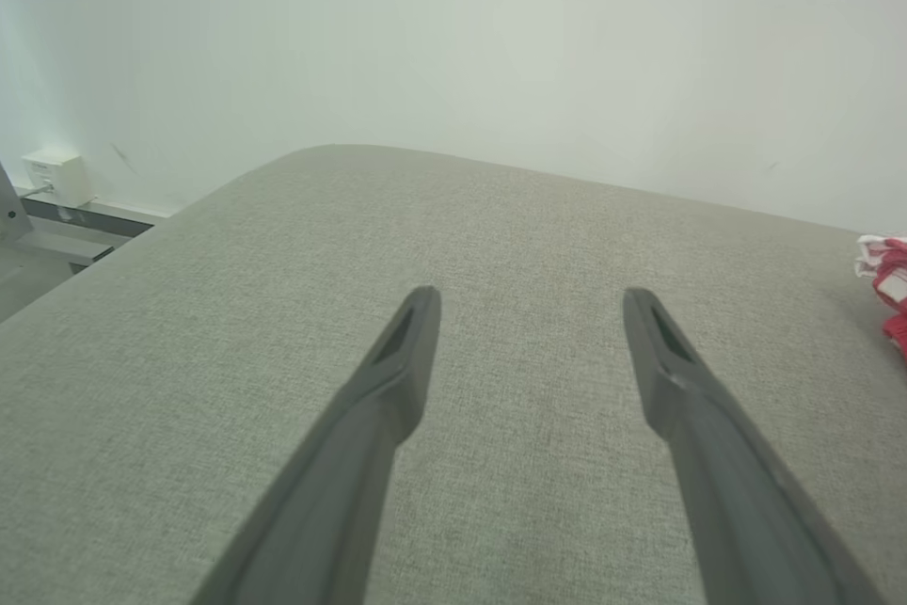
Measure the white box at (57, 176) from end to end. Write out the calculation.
True size ≈ 10.4 cm
Edge pixels: (49, 149), (67, 206)
Size in the image = √((67 − 49)² + (206 − 149)²) = 60 px
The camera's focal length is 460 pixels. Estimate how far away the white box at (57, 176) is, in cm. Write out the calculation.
Distance = focal length × true size ÷ size in the image = 460 × 10.4 ÷ 60 = 79.7 cm
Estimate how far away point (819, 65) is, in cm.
54.4
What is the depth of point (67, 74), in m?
0.701
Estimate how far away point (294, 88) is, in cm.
66.2
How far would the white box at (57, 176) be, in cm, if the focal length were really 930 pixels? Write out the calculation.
Distance = focal length × true size ÷ size in the image = 930 × 10.4 ÷ 60 = 161.2 cm
